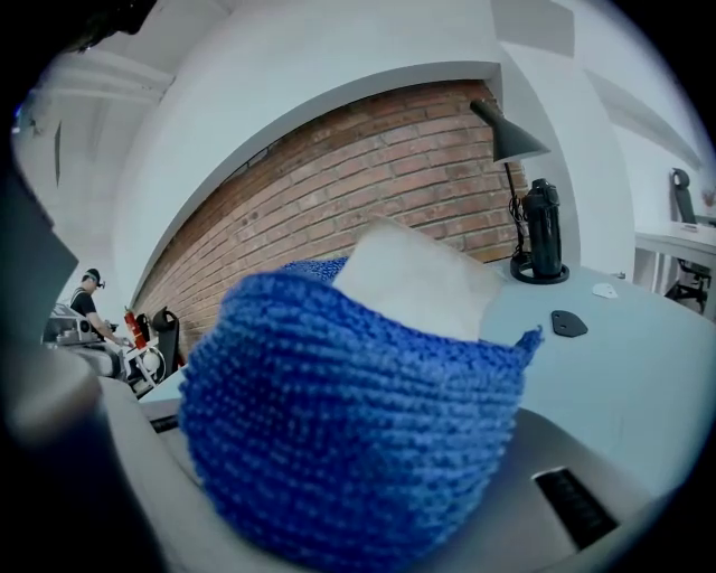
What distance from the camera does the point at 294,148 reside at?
0.53 metres

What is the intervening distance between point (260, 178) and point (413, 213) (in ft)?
2.11

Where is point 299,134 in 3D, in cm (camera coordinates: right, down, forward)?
(-22.6, -58.1, 51.0)

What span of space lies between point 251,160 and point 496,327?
99.8 cm

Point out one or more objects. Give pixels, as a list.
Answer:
- cloth (358, 425)

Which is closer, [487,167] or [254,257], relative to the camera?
[487,167]

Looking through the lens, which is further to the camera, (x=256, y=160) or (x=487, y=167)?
(x=256, y=160)

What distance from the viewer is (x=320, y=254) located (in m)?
0.63

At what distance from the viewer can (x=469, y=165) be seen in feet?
1.41

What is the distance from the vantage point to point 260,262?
707 mm

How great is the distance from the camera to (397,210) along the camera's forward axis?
1.731 ft

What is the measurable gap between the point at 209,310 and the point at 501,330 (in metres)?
1.41

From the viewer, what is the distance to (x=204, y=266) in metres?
0.82

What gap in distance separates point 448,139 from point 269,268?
857 millimetres

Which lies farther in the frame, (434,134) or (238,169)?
(238,169)

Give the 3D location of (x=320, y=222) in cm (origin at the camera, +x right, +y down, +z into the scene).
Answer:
(-13.7, -23.0, 59.5)

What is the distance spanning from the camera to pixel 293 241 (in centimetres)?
64.0

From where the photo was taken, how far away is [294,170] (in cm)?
55.8
